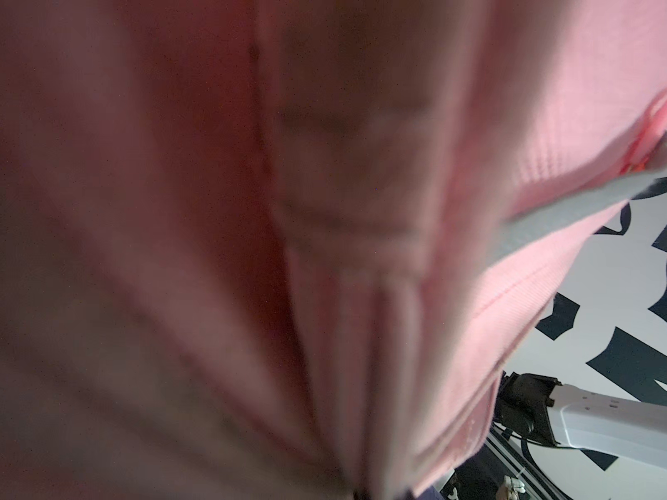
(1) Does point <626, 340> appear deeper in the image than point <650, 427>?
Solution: Yes.
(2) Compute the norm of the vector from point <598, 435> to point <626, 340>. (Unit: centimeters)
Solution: 35.9 cm.
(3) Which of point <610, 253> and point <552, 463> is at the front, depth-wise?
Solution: Point <610, 253>.
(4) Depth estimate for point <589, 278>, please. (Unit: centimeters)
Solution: 62.2 cm.
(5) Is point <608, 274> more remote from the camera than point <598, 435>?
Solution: Yes.
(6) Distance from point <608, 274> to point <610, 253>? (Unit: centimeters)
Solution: 4.3 cm.
